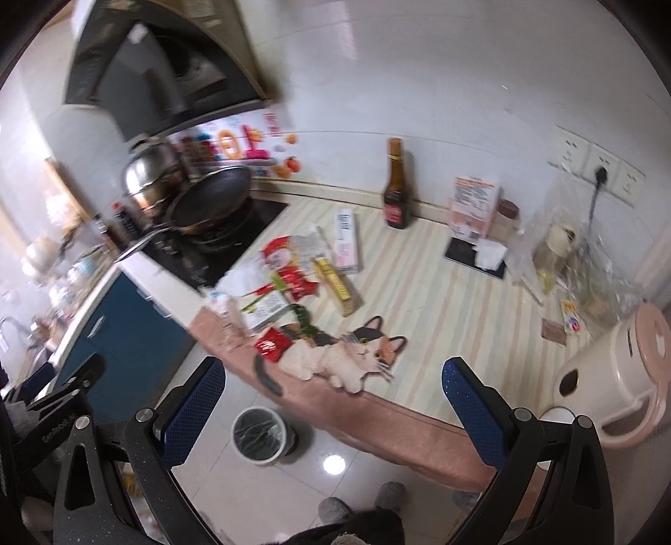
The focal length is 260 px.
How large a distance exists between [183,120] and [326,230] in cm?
66.7

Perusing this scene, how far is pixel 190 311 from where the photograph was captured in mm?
617

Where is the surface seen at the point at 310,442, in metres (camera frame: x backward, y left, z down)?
(-1.036, 0.106, 0.741)

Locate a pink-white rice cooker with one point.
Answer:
(617, 377)

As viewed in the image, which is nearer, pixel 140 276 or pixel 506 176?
pixel 506 176

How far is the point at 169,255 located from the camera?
2.611ft

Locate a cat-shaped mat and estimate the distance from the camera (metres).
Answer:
(348,356), 0.472 metres

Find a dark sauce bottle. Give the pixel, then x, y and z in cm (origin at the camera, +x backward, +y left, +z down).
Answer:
[396,187], at (-57.0, -15.0, -23.0)

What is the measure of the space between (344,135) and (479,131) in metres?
0.34

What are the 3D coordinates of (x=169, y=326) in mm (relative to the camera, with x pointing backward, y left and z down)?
(-1249, 942, 245)

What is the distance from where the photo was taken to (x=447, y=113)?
1.343 ft

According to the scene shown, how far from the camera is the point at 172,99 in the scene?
44.7cm

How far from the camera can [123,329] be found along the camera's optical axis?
0.97 meters

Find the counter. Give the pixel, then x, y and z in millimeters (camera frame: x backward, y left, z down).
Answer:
(420, 268), at (-568, -198, -34)

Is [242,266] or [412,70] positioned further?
[242,266]

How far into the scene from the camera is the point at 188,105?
1.921ft

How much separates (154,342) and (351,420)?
1.30 m

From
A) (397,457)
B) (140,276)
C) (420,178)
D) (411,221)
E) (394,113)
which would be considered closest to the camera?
(397,457)

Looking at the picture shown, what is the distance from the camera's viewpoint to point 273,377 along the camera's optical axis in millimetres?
472

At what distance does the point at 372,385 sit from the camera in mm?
431

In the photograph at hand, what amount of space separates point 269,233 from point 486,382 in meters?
0.68
